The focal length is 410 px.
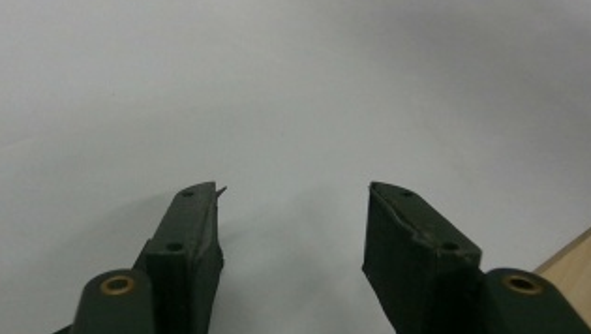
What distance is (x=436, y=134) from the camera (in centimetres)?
18.6

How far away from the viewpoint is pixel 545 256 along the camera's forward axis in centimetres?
16.6

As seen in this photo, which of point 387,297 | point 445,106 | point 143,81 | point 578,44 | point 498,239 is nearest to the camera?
point 387,297

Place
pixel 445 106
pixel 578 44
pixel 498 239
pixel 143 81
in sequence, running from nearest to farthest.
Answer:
pixel 143 81
pixel 498 239
pixel 445 106
pixel 578 44

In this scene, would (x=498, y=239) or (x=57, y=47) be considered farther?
(x=498, y=239)

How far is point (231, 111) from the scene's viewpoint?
0.146 meters

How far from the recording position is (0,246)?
91mm

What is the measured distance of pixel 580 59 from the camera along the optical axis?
0.985 feet

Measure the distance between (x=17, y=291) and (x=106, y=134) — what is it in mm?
51

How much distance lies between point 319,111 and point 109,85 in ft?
0.258

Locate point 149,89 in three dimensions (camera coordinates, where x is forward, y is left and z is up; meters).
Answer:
(0.137, 0.050, 0.027)

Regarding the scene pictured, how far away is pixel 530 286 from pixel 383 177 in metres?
0.086

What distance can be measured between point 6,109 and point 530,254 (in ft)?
0.617

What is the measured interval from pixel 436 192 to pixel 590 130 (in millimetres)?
141

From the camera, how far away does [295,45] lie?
18.4 cm

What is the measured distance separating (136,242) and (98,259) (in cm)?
1.0

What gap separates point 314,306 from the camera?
114 millimetres

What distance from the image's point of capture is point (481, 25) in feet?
0.897

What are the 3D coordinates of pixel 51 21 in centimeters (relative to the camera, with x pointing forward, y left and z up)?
(13.7, 8.6, 5.1)

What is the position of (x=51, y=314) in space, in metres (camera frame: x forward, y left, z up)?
(0.087, 0.056, -0.034)

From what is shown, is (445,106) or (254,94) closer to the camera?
(254,94)

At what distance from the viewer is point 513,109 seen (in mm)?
225

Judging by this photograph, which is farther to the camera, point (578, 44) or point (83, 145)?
point (578, 44)
